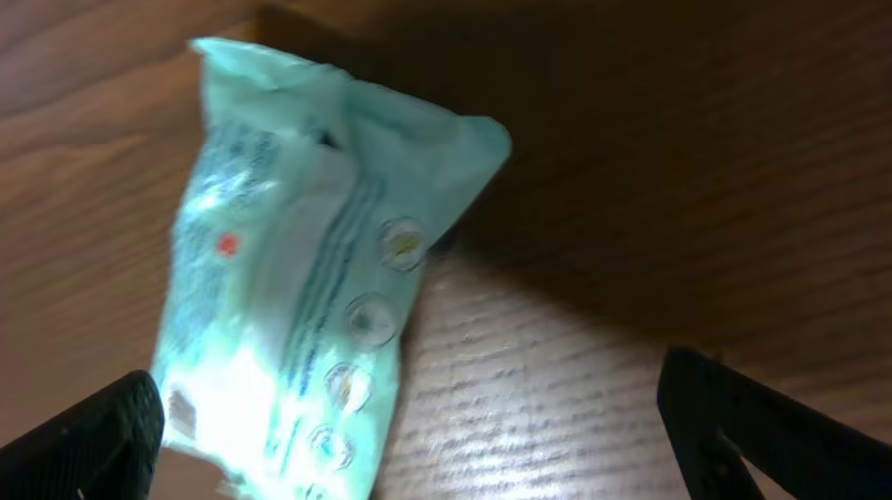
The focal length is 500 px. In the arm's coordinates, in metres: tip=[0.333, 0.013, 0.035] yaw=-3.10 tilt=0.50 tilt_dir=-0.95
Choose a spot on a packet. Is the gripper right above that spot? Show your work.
Packet: pixel (344, 169)
Going straight down, the gripper lands at: (444, 344)
Gap right in the image: about -0.019 m
Gap up in the image: about 0.047 m
Image right, in the arm's axes = (cos(yaw), sin(yaw)) = (cos(-3.10), sin(-3.10)) = (-0.999, -0.042)
Image up, in the arm's axes = (-sin(yaw), cos(yaw)) = (0.042, -0.999)
Move = gap right * image right + gap up * image up = -0.019 * (-0.999, -0.042) + 0.047 * (0.042, -0.999) = (0.021, -0.046) m
New position = tip + move = (0.333, 0.013) + (0.021, -0.046) = (0.354, -0.033) m
Distance to move = sqrt(0.021^2 + (-0.046)^2) = 0.051 m
Lined up (within 0.02 m)? 0.051 >= 0.02, so no
